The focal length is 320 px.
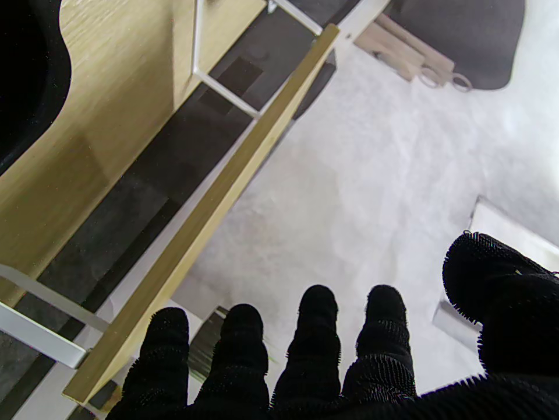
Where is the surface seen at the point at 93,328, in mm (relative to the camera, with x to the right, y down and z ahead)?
(-234, 150, 421)

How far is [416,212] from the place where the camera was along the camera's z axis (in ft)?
1.870

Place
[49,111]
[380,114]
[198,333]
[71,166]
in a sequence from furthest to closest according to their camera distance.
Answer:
[380,114] > [198,333] > [71,166] > [49,111]

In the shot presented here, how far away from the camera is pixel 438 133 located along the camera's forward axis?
2.039 ft

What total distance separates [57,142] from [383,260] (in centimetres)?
47.3

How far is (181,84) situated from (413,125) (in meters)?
0.433

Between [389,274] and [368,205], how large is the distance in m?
0.127

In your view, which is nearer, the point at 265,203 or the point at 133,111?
the point at 133,111

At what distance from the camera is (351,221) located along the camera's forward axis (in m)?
0.547

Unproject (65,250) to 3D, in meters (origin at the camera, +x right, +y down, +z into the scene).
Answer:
(-0.292, 0.056, 0.462)

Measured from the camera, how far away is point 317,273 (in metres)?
0.517

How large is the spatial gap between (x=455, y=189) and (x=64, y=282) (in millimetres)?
661

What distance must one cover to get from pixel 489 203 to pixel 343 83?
37.5 cm

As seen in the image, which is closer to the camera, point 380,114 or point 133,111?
point 133,111

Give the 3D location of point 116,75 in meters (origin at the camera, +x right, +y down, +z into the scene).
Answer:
(-0.166, -0.138, 0.342)

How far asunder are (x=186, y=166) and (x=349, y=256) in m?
0.304

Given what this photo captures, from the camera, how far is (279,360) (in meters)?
0.478

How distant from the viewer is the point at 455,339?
0.530 metres

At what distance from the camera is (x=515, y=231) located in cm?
59.1

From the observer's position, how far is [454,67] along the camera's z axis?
0.674m

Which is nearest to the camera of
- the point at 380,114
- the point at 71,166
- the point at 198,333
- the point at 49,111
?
the point at 49,111

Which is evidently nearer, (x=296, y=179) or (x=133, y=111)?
(x=133, y=111)

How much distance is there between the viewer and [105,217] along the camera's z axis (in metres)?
0.482
